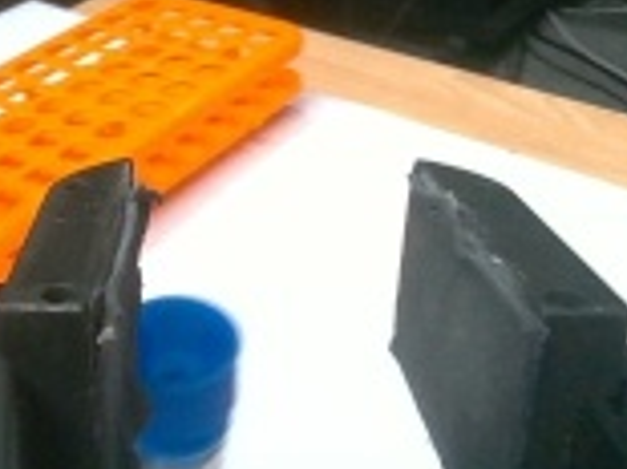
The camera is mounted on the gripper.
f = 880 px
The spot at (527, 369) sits 0.08 metres from the camera.
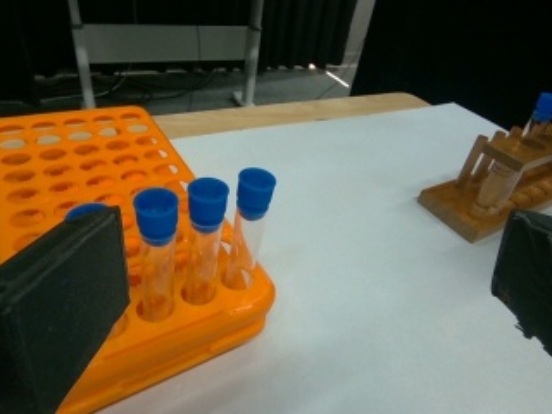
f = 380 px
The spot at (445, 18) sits 1.22 metres from the camera.
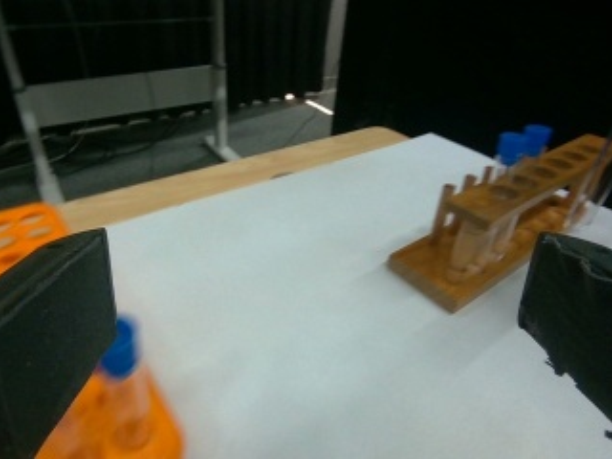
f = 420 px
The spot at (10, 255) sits 0.26 metres from the camera.
